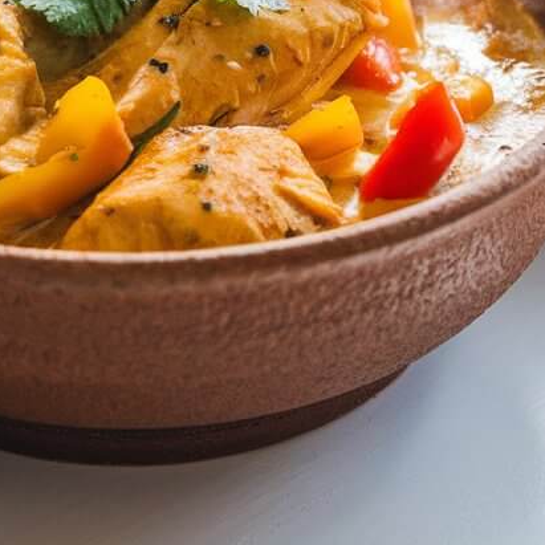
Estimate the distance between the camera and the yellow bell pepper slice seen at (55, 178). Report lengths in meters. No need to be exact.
0.62
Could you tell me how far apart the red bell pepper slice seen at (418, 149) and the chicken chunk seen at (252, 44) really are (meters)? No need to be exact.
0.04
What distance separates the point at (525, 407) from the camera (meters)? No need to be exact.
0.67
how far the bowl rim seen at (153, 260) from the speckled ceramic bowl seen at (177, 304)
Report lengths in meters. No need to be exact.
0.01
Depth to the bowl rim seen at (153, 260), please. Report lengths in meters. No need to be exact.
0.58
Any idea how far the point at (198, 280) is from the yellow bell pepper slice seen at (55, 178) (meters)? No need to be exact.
0.05
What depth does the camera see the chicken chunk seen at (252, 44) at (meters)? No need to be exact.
0.64
